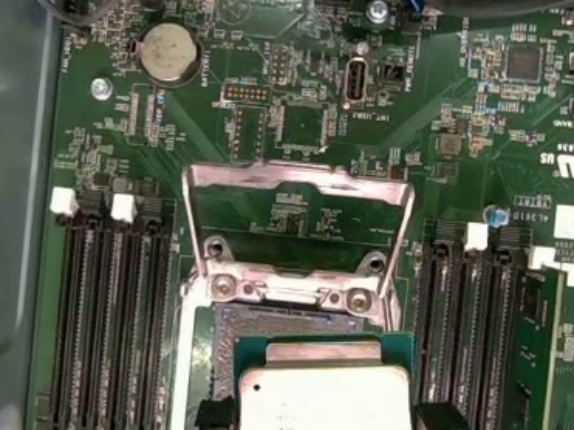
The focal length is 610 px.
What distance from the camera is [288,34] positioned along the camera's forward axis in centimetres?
21.2

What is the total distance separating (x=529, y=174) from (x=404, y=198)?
0.04 m

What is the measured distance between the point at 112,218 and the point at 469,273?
123mm

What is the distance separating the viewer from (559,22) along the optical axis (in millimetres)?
207

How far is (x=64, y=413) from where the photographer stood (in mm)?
219

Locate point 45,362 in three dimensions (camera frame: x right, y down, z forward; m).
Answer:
(-0.086, 0.052, 0.219)

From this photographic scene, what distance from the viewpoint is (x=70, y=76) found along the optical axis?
216mm

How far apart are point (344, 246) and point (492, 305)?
5.4cm

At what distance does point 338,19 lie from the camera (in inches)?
8.29

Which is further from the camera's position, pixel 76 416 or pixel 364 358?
pixel 76 416

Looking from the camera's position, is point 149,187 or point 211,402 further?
point 149,187

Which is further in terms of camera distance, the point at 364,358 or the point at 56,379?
the point at 56,379

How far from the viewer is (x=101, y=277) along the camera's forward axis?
0.22 meters

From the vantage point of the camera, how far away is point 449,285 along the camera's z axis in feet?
0.69

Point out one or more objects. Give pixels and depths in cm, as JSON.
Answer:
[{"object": "coin battery", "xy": [167, 51], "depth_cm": 20.9}, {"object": "green board", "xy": [506, 138], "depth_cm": 21.0}]

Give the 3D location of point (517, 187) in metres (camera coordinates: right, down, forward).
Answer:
(0.080, -0.009, 0.210)

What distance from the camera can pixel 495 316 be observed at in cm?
20.9

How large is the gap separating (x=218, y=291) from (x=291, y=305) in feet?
0.08
